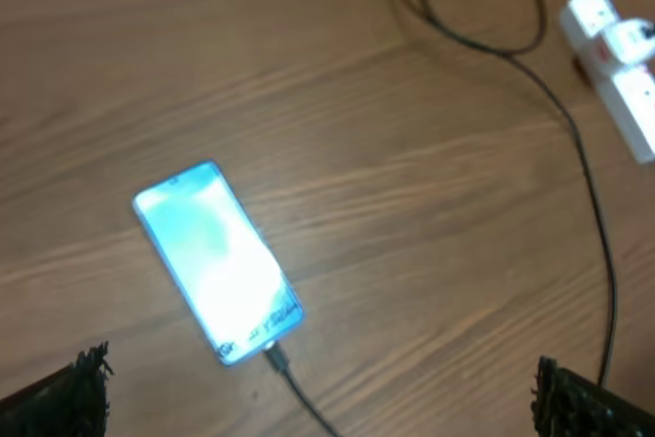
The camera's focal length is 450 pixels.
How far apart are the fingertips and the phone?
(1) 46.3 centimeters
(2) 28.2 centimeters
2

